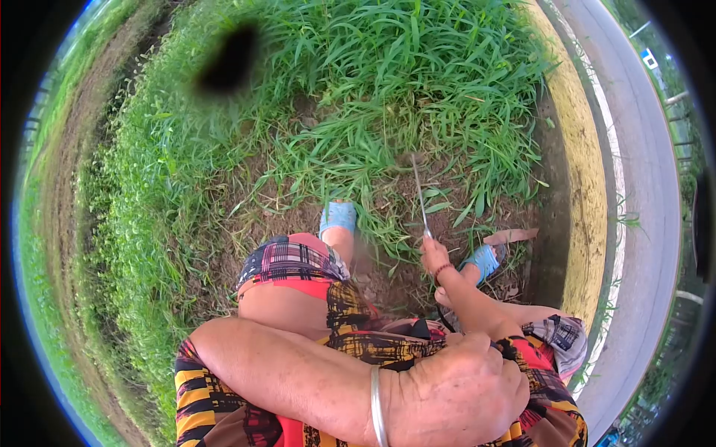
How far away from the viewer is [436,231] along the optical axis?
632mm

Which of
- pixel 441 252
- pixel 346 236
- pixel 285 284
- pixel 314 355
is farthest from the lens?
pixel 346 236

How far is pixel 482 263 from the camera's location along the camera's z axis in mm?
568

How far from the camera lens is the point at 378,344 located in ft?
0.71

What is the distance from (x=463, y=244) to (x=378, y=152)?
354mm

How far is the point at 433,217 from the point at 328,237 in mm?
297

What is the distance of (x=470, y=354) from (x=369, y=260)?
52.7cm

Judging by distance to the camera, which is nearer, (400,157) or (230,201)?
(400,157)

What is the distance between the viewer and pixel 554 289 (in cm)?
48.0

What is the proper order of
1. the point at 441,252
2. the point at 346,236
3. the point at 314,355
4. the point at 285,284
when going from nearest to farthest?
1. the point at 314,355
2. the point at 285,284
3. the point at 441,252
4. the point at 346,236

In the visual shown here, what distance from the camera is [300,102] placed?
0.66 metres

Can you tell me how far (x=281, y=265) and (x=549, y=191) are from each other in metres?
0.73

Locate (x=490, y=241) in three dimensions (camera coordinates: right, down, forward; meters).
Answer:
(0.360, 0.046, 0.577)

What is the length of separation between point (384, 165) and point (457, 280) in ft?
1.12

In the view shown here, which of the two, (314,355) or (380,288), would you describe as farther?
(380,288)

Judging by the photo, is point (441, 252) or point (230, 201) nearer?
point (441, 252)

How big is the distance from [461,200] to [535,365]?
51.6cm

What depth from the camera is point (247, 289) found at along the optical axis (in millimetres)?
204

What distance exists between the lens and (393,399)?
0.11m

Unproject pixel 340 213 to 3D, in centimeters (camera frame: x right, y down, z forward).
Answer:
(-5.8, -3.2, 59.8)

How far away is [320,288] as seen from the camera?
22.3 cm

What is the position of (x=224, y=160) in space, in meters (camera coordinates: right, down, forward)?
(-0.491, -0.231, 0.684)

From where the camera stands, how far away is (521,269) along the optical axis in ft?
1.90
